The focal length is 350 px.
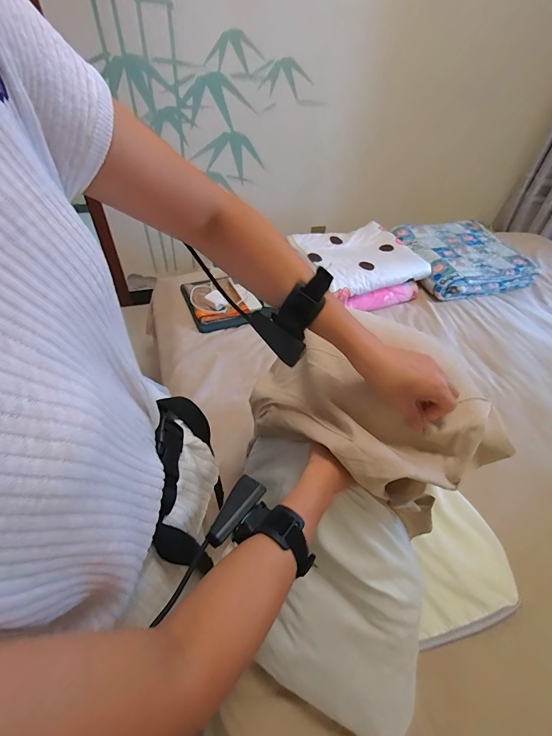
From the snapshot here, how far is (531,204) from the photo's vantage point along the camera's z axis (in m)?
2.054

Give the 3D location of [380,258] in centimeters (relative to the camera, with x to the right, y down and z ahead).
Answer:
(37.1, -38.9, 125.4)

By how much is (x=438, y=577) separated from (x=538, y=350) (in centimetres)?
84.7

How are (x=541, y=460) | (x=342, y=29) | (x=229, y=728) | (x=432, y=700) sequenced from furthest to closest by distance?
(x=342, y=29) → (x=541, y=460) → (x=432, y=700) → (x=229, y=728)

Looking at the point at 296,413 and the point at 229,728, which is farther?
the point at 229,728

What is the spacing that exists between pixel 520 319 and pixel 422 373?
1.125m

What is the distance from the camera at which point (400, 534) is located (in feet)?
1.608

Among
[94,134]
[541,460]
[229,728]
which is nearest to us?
[94,134]

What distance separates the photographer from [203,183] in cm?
32.6

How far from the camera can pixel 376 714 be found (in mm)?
479

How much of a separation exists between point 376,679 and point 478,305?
1202 millimetres

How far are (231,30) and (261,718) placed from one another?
2.000m

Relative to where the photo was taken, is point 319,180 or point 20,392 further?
point 319,180

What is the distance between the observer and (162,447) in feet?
1.097

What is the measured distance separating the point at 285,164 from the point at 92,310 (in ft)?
5.553

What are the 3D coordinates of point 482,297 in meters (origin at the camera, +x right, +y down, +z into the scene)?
(0.773, -0.264, 1.321)

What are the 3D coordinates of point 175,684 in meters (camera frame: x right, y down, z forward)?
(-0.061, 0.191, 0.213)

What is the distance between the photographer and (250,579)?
0.289 metres

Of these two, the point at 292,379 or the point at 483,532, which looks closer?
the point at 292,379

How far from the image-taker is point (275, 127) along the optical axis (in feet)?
5.201

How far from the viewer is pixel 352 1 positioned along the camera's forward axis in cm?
140.3

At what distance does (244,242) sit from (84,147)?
153mm

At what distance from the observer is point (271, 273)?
361 millimetres
